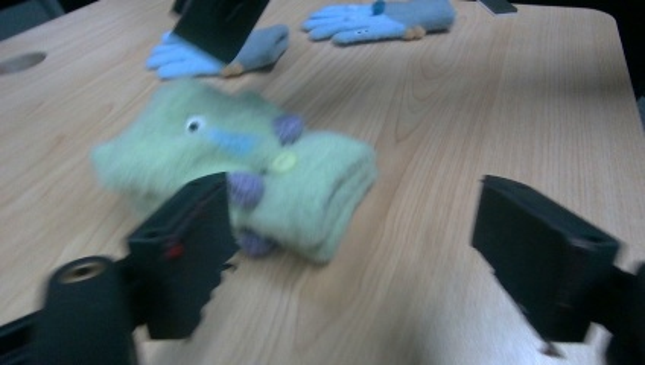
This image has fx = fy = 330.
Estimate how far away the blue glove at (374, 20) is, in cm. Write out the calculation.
Physical size ≈ 13.7 cm
Opposite edges: (303, 26), (453, 15)
Apparent size = √((453 - 303)² + (26 - 15)²) = 150 px
Distance = focal length × physical size / apparent size = 330 × 13.7 / 150 = 30.1 cm
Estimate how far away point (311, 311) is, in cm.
13.3
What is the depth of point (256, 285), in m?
0.142
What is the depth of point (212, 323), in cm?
13.2
